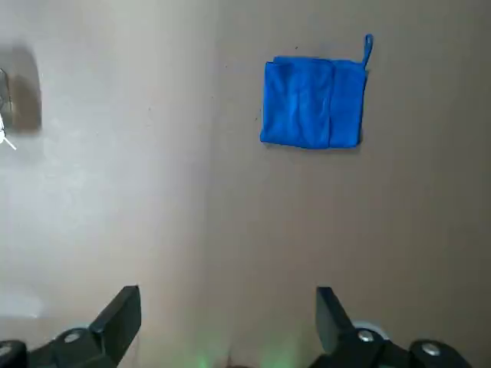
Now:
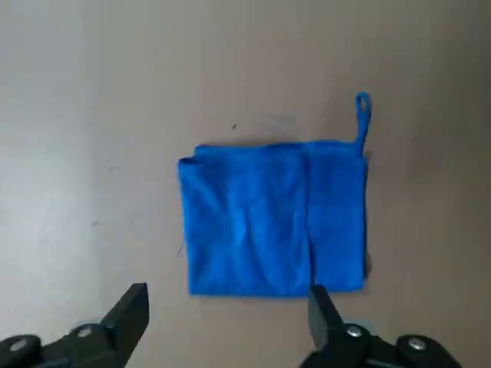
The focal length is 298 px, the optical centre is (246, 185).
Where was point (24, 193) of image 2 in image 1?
[176, 76]
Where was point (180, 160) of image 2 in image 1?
[267, 62]
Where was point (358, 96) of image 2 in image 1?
[366, 36]
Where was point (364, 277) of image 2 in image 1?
[357, 143]
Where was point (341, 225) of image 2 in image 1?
[348, 110]
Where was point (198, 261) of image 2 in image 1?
[268, 122]
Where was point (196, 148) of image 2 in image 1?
[275, 57]
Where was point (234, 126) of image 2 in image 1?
[296, 48]
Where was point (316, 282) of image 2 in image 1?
[331, 141]
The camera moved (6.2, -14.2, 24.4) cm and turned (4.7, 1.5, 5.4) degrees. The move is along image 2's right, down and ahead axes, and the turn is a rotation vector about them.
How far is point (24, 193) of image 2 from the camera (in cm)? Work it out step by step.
Match in image 1: (176, 76)
Lens distortion: small
Corrected for the turn = (176, 76) rotated by (-4.7, -1.5, -5.4) degrees = (161, 110)
Disparity in x = 161 - 24 = 137 px
Pixels from centre = 161 - 246 = -85 px
Depth = (focal length * move right - pixels from centre * move ahead) / disparity = (298 * 6.2 - (-85) * 24.4) / 137 = (1847.6 - (-2074)) / 137 = 3921.6 / 137 = 28.6 cm
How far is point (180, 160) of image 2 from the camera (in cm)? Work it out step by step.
Match in image 1: (267, 62)
Lens distortion: small
Corrected for the turn = (267, 62) rotated by (-4.7, -1.5, -5.4) degrees = (248, 89)
Disparity in y = 89 - 160 = -71 px
Pixels from centre = 89 - 185 = -96 px
Depth = (focal length * move down - pixels from centre * move ahead) / disparity = (298 * (-14.2) - (-96) * 24.4) / (-71) = (-4231.6 - (-2342.4)) / (-71) = -1889.2 / (-71) = 26.6 cm
